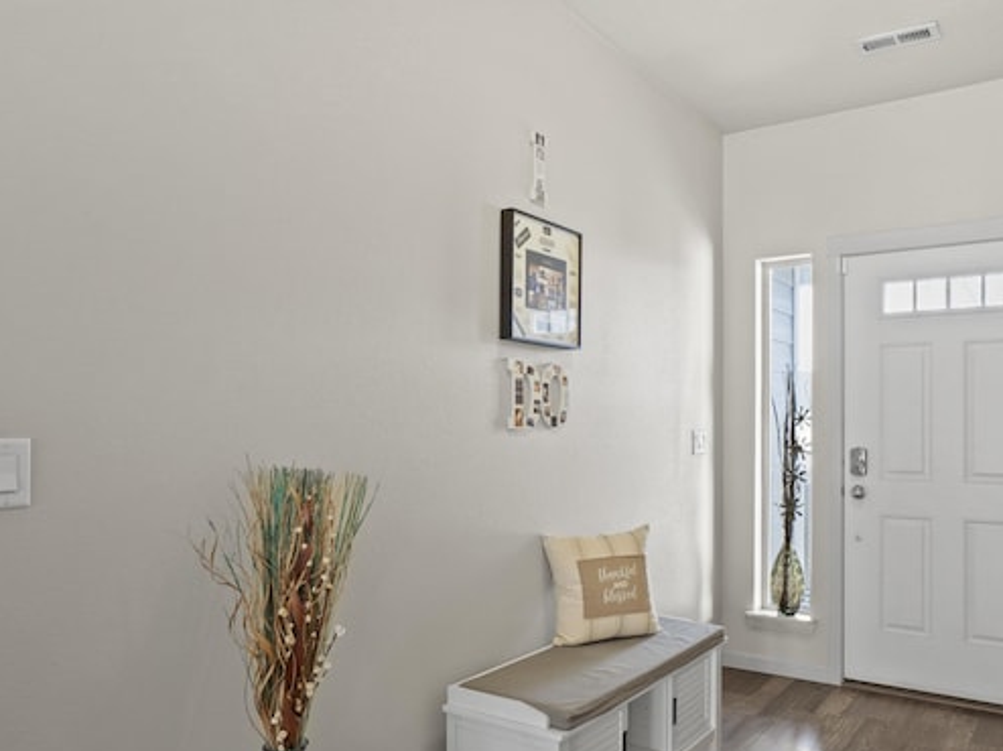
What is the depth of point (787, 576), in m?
4.102
